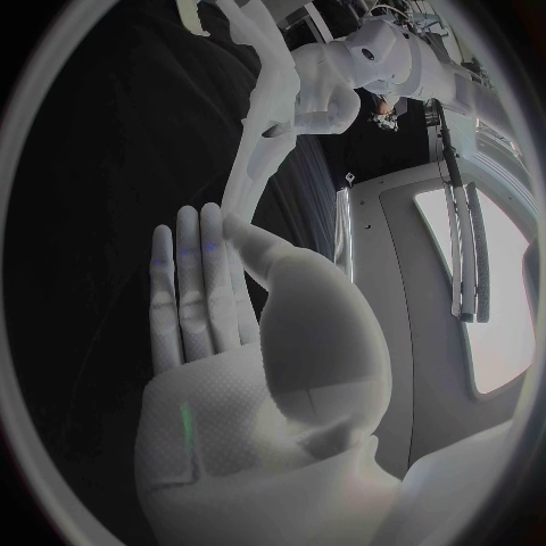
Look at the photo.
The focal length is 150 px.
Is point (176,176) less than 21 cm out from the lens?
No
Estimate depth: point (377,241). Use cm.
152.8 cm
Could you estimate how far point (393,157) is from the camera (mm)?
1729 mm
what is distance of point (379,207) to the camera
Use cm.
174.3 cm
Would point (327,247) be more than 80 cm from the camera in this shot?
Yes
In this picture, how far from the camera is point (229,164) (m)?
0.538 m
